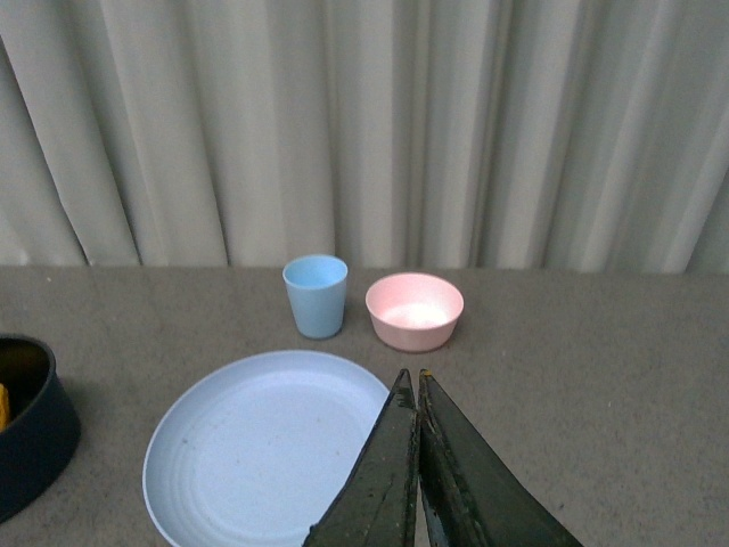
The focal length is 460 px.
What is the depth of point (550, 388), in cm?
48.7
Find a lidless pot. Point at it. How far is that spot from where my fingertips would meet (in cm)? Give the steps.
Where the fingertips would meet: at (400, 381), depth ≈ 10.0 cm
Lidless pot: at (39, 441), depth ≈ 37.1 cm
Ahead = object depth - fingertip depth = 37.1 - 10.0 = 27.1 cm
Right of the fingertips ≈ -27.7 cm
Down from the fingertips ≈ 11.2 cm
Distance = √(ahead² + right² + down²) = √(27.1² + (-27.7)² + 11.2²) = 40.3 cm
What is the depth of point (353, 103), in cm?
61.3
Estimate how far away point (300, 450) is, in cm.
41.3
